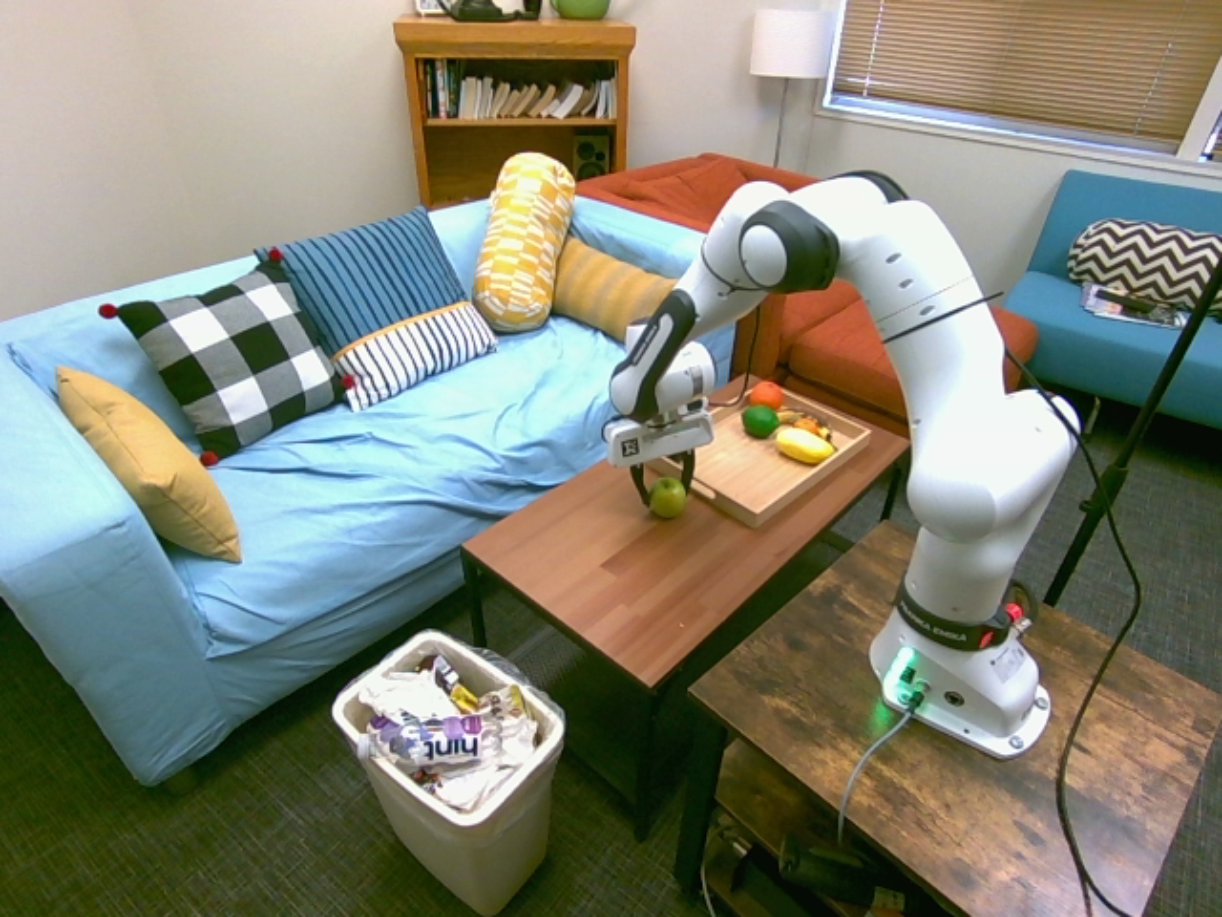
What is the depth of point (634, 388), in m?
1.15
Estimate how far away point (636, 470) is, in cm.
136.4
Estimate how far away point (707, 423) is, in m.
1.36
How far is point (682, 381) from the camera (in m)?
1.18
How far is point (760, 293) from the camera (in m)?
1.01
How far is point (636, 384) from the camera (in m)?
1.14
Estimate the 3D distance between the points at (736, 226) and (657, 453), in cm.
50.0
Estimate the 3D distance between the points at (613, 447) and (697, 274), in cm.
39.4
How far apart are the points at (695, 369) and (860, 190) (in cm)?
40.3
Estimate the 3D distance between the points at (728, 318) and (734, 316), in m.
0.008
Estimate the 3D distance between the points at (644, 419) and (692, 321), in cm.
19.5
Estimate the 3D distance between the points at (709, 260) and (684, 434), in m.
0.42
